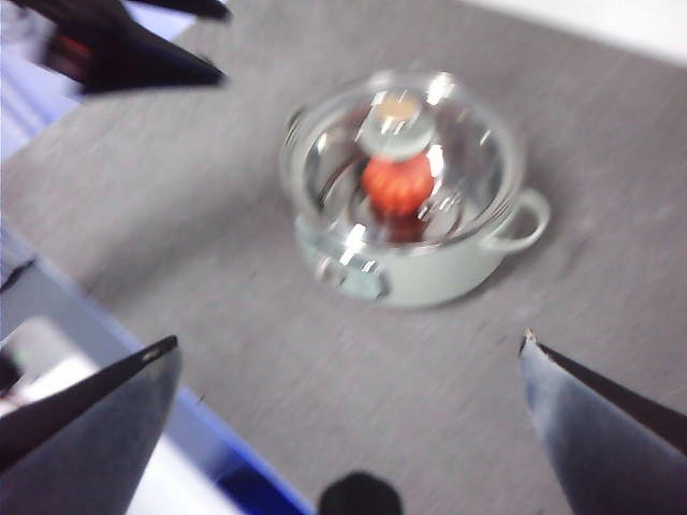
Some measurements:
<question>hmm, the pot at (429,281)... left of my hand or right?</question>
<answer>right</answer>
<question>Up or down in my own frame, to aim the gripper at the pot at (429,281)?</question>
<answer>down</answer>
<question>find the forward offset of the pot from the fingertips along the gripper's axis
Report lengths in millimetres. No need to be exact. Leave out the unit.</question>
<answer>315</answer>
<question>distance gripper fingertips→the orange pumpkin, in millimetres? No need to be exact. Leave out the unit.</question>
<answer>392</answer>
